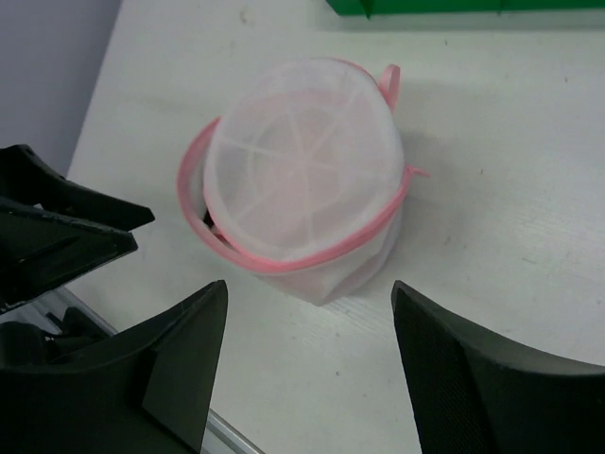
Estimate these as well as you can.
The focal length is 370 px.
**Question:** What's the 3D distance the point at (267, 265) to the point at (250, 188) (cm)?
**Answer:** 6.0cm

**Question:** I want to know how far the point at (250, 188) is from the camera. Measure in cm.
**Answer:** 28.1cm

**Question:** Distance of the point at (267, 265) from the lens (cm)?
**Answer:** 26.7cm

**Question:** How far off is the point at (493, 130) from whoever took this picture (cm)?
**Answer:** 31.2cm

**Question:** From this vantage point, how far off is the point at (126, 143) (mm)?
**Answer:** 569mm

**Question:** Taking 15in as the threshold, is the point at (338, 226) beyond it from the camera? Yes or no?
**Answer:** No

